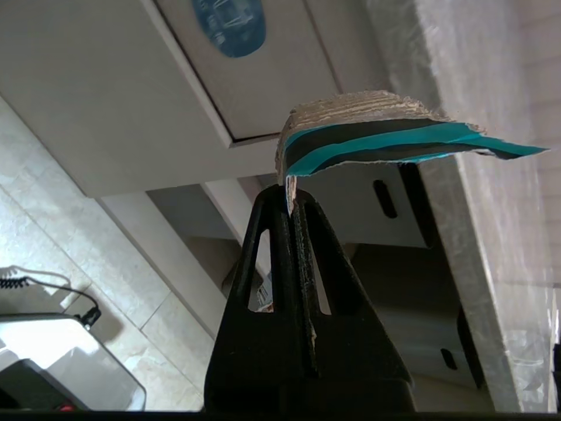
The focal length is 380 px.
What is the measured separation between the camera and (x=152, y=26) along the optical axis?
45.0 cm

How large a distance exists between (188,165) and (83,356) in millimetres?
405

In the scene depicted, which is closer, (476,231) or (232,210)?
(476,231)

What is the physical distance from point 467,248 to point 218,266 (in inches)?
35.18

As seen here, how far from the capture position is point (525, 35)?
697 mm

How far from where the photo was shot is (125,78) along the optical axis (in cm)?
53.6

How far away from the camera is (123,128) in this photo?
2.052 ft

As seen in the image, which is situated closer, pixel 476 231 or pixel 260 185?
pixel 476 231

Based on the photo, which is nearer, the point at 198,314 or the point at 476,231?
the point at 476,231

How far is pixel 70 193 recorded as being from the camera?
89.1cm

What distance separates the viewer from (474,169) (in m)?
0.390

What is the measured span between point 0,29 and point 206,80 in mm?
389

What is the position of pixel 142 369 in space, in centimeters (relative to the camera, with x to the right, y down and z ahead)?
(-38.5, 44.2, 101.7)

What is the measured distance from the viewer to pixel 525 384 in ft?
1.936

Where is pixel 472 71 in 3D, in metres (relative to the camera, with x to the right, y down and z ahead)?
(0.192, -0.140, 0.396)

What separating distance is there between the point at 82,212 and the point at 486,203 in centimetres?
86.8

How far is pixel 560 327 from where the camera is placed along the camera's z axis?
3.625 feet

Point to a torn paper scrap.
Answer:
(374, 131)
